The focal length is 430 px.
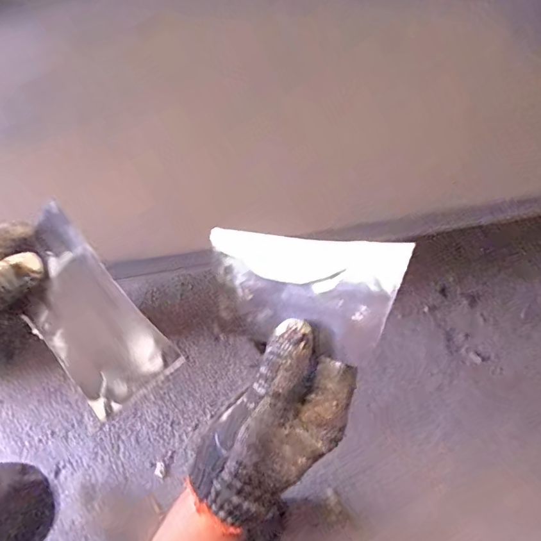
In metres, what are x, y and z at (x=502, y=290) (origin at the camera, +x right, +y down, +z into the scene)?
(0.666, 0.058, 1.241)

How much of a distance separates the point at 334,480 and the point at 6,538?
776mm

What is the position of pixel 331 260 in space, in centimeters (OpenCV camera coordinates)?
(3.4, -0.6, 24.3)

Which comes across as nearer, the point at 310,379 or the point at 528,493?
the point at 310,379

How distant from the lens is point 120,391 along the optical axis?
10.82 inches

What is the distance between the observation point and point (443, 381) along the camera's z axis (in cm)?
121.2

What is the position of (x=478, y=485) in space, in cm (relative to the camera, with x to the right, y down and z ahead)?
(52.1, 53.8, 108.3)

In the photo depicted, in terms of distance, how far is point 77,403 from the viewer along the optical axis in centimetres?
121.2

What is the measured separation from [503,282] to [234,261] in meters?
1.185

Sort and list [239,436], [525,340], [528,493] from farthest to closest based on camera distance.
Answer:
[525,340], [528,493], [239,436]

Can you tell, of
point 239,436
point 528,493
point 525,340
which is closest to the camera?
point 239,436

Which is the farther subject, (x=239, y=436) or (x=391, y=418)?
(x=391, y=418)

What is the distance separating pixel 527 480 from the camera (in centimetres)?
106.1

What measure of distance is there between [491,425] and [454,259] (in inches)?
18.33

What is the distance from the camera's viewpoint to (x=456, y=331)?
1.248m

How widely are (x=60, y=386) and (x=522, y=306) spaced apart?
1.310 metres

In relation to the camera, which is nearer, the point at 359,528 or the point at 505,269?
the point at 359,528

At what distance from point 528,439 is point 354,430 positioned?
0.438 m

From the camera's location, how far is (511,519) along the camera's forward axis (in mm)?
1033

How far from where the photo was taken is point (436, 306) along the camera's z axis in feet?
4.187

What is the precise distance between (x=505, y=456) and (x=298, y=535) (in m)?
0.566

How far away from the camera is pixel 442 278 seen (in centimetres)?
128.4

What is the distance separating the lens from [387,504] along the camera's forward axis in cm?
110.6
